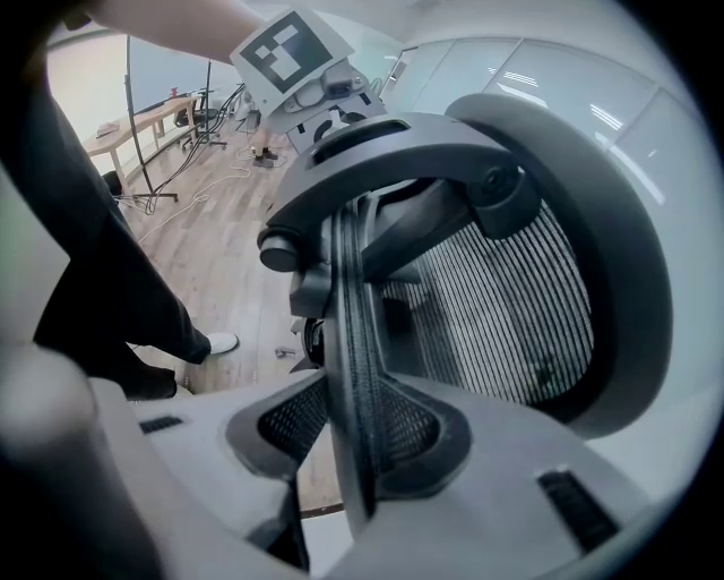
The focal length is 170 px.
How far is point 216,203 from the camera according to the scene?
1.19 metres

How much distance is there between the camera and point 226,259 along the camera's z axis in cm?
104.3

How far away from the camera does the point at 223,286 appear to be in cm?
96.5

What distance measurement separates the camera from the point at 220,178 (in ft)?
4.33

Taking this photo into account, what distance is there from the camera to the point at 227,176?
137.4cm

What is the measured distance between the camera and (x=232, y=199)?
1278mm

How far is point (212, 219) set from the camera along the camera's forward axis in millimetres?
1117

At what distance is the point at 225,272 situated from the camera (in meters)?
1.01
